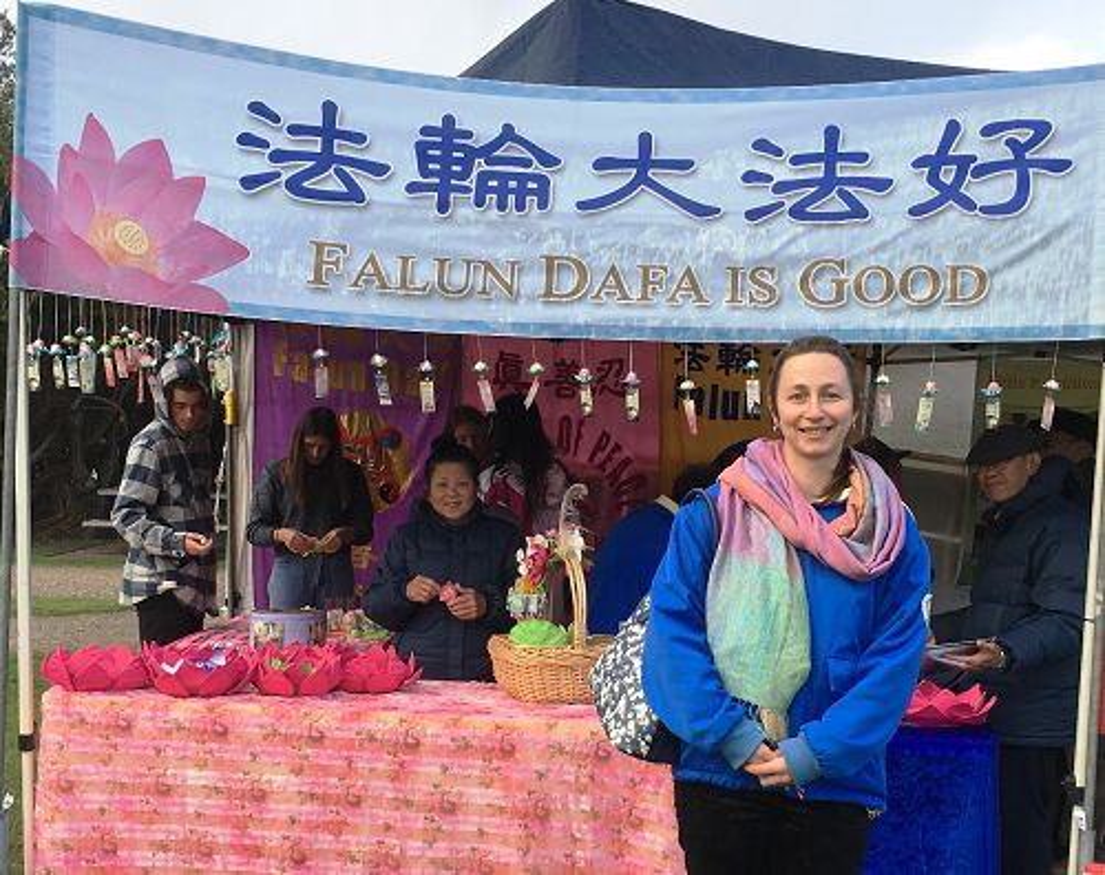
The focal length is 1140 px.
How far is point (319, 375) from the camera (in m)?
3.326
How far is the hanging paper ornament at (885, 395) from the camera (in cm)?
305.2
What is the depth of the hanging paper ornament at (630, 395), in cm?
322.9
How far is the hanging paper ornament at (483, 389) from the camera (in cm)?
325.4
